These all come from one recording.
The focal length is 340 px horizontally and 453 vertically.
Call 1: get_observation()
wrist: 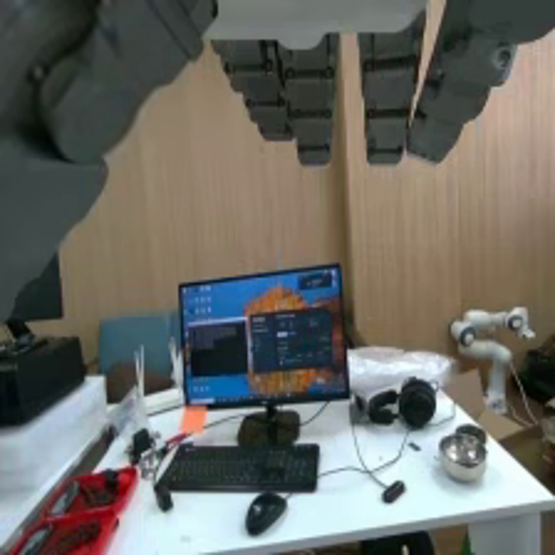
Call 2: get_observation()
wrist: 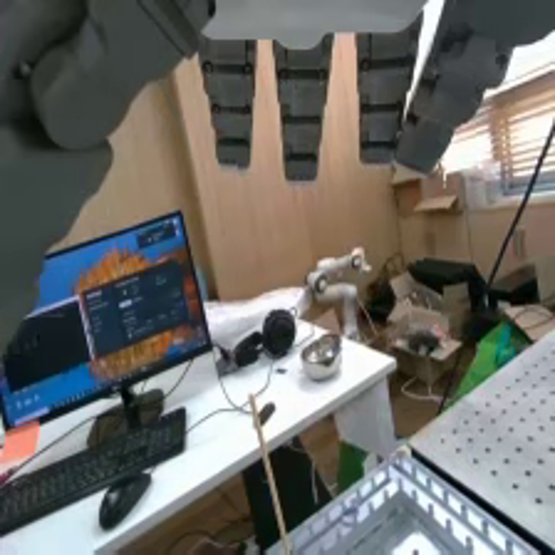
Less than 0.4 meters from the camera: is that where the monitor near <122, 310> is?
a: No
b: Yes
a

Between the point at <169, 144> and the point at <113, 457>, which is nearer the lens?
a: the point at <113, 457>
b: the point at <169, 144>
a

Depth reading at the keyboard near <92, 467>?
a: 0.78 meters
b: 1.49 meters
a

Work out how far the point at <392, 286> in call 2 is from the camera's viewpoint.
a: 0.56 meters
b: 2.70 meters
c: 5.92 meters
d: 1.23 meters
b

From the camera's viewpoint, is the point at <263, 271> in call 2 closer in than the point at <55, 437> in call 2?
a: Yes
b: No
b

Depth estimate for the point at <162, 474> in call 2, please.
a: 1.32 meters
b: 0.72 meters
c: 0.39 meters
b

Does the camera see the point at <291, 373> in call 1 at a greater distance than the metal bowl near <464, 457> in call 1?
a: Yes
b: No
a

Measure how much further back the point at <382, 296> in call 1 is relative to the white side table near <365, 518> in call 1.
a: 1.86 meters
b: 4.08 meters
a

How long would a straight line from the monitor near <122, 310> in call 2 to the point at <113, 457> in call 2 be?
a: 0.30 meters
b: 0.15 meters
a

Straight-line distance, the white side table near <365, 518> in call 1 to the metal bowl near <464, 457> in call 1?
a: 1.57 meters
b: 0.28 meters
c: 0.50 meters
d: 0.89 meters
b

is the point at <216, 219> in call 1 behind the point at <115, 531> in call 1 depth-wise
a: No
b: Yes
b

